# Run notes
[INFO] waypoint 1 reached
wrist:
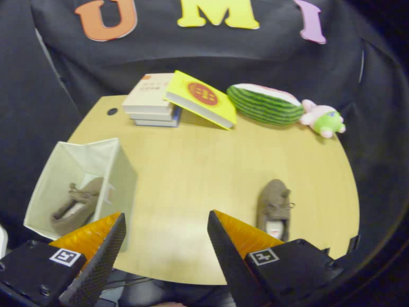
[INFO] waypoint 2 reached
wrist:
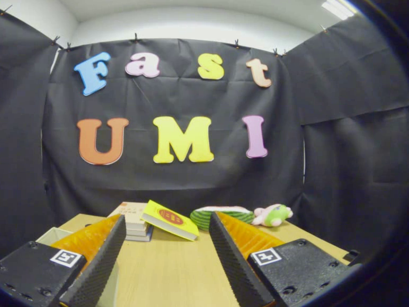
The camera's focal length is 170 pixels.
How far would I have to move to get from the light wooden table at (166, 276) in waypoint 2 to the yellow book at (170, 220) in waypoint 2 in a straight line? roughly 301 millimetres
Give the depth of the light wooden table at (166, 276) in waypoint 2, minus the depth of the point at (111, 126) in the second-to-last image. -235 millimetres
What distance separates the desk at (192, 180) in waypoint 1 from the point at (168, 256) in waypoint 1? roughly 240 millimetres
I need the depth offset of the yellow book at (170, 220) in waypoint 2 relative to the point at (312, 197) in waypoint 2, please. roughly -404 millimetres
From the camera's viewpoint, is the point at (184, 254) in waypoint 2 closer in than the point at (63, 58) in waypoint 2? yes
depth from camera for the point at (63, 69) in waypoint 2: roughly 818 millimetres
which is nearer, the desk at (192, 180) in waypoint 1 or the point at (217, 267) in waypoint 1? the point at (217, 267) in waypoint 1
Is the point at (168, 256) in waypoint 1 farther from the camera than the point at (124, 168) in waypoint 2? no
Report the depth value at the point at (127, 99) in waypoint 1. roughly 547 millimetres
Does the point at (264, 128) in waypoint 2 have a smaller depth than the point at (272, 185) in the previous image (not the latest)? no
